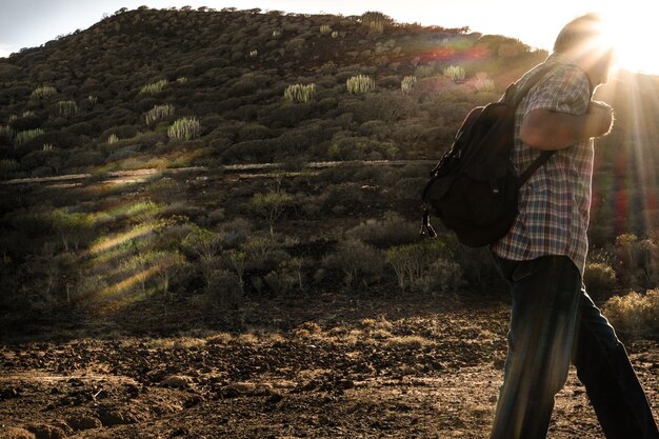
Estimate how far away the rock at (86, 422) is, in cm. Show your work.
Edges: (67, 424), (99, 419)
Physical size ~ 23.1 cm
Size in pixels = sqrt((99 - 67)**2 + (424 - 419)**2) = 32 px
Focal length ~ 650 px
Distance from the camera = focal length * physical size / size in pixels = 650 * 23.1 / 32 = 469.2 cm
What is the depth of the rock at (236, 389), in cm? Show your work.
Edges: (221, 390), (256, 388)
Physical size ~ 29.8 cm
Size in pixels = sqrt((256 - 221)**2 + (390 - 388)**2) = 35 px
Distance from the camera = focal length * physical size / size in pixels = 650 * 29.8 / 35 = 553.4 cm
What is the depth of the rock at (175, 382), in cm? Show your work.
Edges: (162, 381), (192, 382)
Physical size ~ 27.3 cm
Size in pixels = sqrt((192 - 162)**2 + (382 - 381)**2) = 30 px
Distance from the camera = focal length * physical size / size in pixels = 650 * 27.3 / 30 = 591.5 cm
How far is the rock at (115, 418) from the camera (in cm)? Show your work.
Edges: (98, 419), (137, 419)
Physical size ~ 28.2 cm
Size in pixels = 137 - 98 = 39 px
Distance from the camera = focal length * physical size / size in pixels = 650 * 28.2 / 39 = 470.0 cm
